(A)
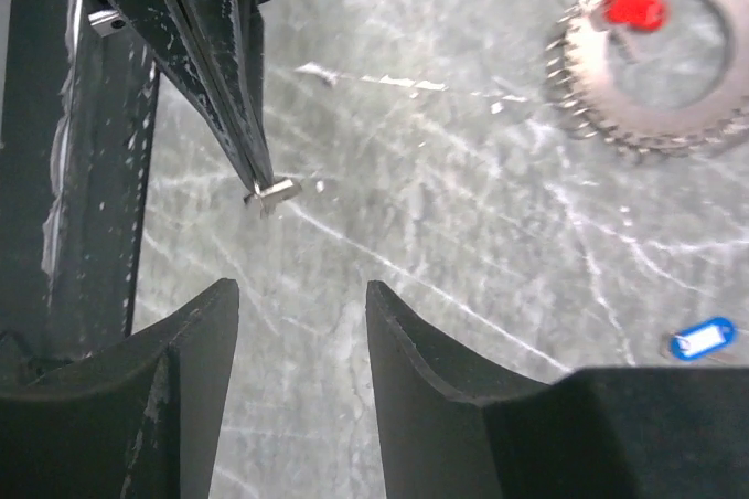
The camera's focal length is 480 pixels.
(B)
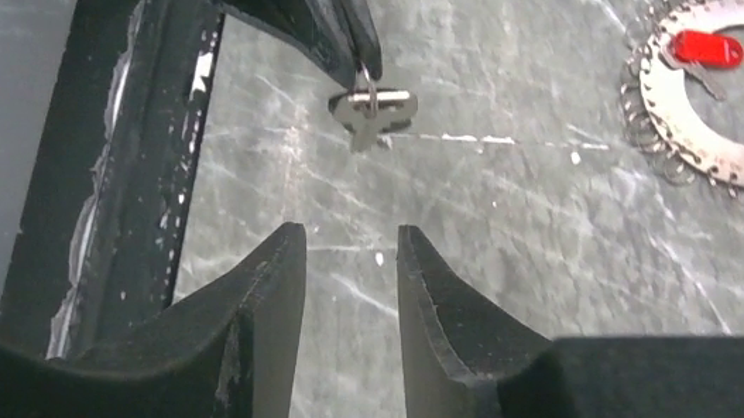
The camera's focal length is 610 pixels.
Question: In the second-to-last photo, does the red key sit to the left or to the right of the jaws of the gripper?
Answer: right

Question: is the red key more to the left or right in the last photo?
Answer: right

